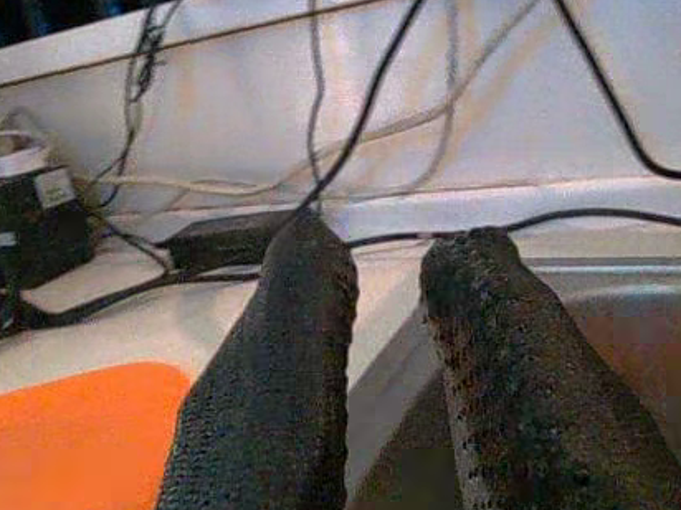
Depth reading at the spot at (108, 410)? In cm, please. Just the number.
36.6

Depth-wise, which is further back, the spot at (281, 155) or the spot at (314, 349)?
spot at (281, 155)

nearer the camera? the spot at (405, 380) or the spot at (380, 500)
spot at (380, 500)

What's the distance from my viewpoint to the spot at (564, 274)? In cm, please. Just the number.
42.6

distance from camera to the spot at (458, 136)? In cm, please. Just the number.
50.9

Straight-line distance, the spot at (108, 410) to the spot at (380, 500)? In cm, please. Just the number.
16.3

